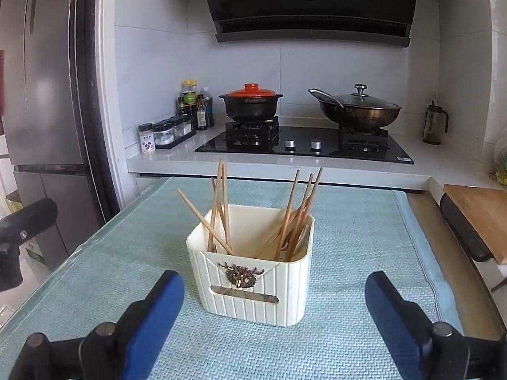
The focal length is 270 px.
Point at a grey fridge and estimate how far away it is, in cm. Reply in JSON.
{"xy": [46, 133], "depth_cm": 86.8}
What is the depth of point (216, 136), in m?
1.117
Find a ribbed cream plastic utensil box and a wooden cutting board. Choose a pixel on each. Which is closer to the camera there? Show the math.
Ribbed cream plastic utensil box: at (276, 300), depth ~ 34.5 cm
Wooden cutting board: at (488, 219), depth ~ 44.7 cm
Depths: 34.5 < 44.7
Closer: ribbed cream plastic utensil box
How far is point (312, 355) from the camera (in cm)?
31.8
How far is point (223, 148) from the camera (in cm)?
94.6
